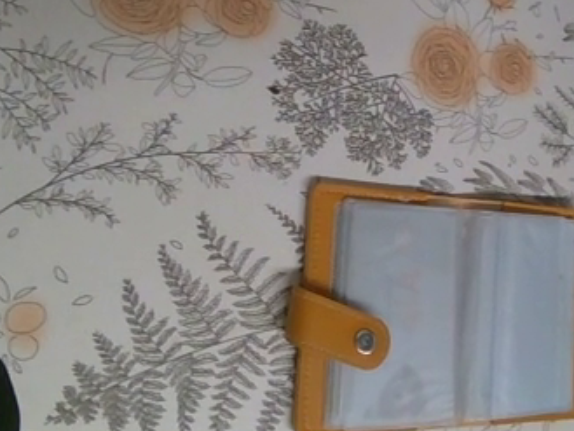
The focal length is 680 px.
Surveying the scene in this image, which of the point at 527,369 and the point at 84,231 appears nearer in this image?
the point at 84,231

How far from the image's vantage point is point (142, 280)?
26.4 centimetres

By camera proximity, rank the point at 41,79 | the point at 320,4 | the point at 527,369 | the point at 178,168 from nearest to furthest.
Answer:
the point at 41,79 < the point at 178,168 < the point at 320,4 < the point at 527,369

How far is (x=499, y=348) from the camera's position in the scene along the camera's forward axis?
317 mm

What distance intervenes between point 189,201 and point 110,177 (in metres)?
0.03

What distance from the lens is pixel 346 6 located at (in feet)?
0.98

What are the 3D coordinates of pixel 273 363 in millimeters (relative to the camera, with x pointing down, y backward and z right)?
(59, -285, -5)

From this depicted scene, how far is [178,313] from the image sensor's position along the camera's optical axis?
0.884 feet

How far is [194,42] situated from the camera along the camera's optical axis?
0.27 meters

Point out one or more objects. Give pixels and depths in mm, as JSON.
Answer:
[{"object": "card holder", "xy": [452, 306], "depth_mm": 308}]

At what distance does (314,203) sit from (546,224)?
122mm

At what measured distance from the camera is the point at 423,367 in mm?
302

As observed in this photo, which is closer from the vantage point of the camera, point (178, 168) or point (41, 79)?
point (41, 79)

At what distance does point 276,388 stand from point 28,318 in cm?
10.0

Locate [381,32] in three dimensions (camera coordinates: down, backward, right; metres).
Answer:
(-0.084, -0.305, 0.043)

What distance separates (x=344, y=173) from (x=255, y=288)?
0.06m

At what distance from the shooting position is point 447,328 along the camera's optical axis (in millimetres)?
307

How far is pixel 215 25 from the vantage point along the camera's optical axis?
274 millimetres
